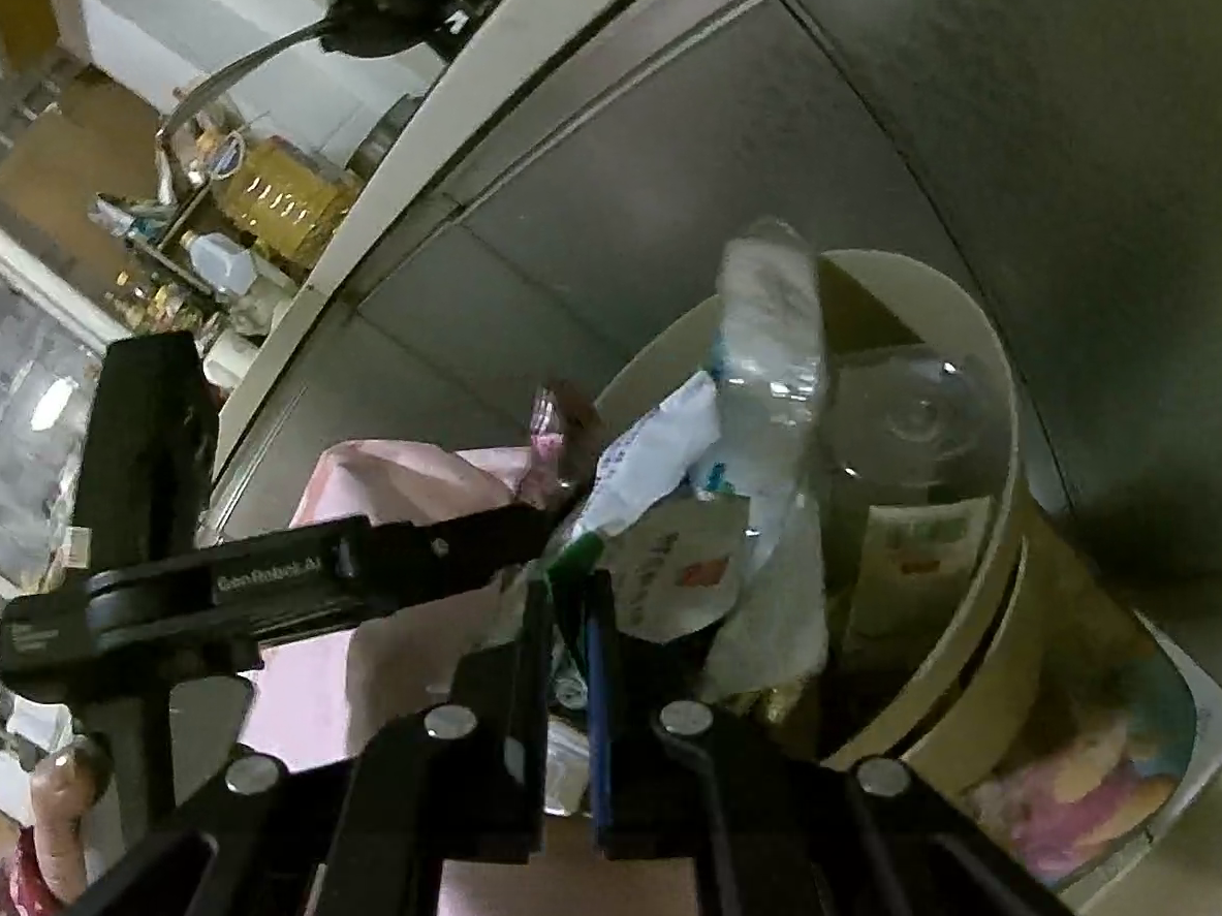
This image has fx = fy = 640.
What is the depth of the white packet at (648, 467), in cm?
16.2
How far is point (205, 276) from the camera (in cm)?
103.3
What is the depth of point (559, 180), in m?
0.417
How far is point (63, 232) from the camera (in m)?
1.065
